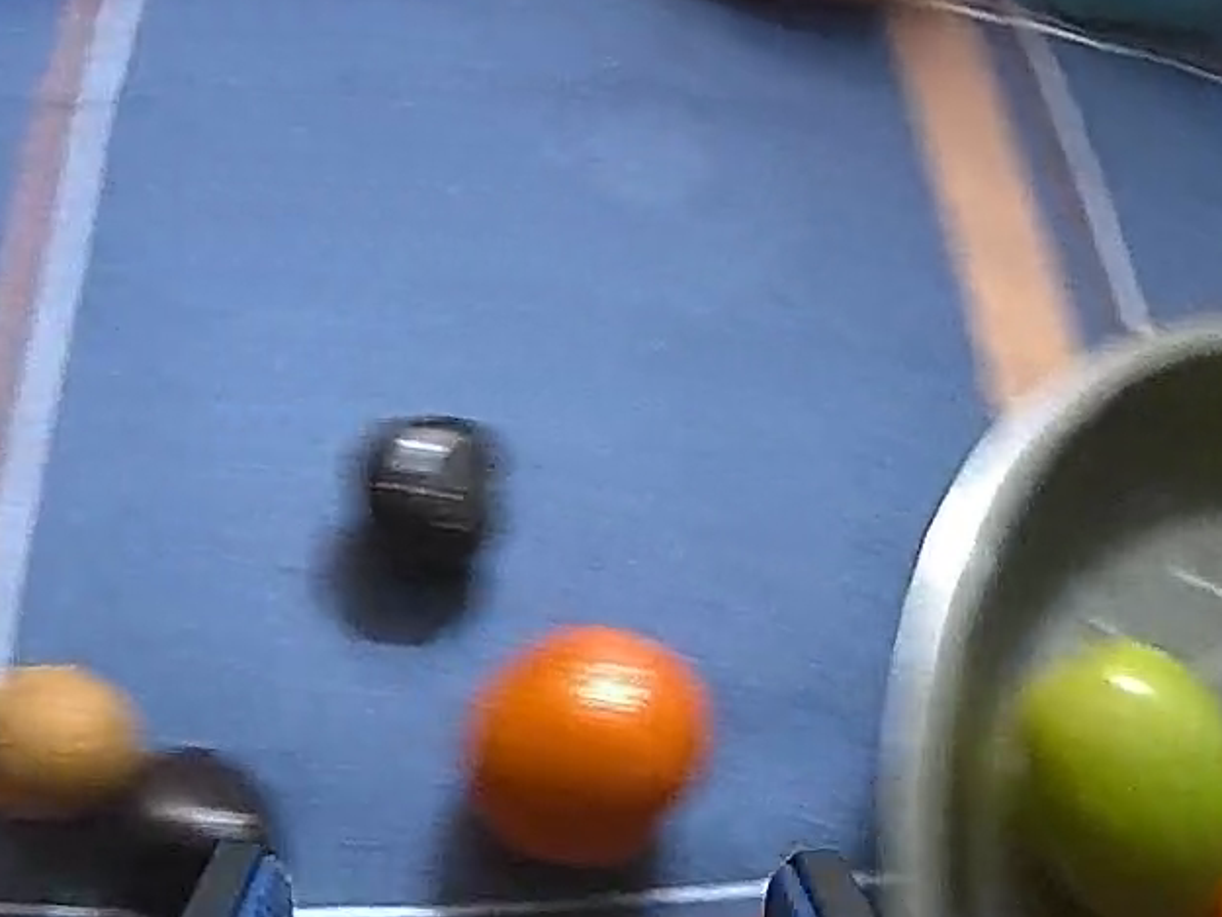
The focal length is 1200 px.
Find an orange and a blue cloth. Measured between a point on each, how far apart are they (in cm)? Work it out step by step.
Orange: pixel (589, 740), depth ≈ 16.6 cm
Blue cloth: pixel (495, 274), depth ≈ 23.5 cm
Difference across the image ≈ 8.3 cm
Depth difference = 23.5 - 16.6 = 6.9 cm
Distance = √(difference across the image² + depth difference²) = √(8.3² + 6.9²) = 10.8 cm
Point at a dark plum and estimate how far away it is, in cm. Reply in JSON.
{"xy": [198, 798], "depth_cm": 16.9}
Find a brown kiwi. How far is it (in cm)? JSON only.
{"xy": [55, 734], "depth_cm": 16.7}
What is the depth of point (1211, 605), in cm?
22.4
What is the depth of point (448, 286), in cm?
23.2
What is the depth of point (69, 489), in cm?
20.6
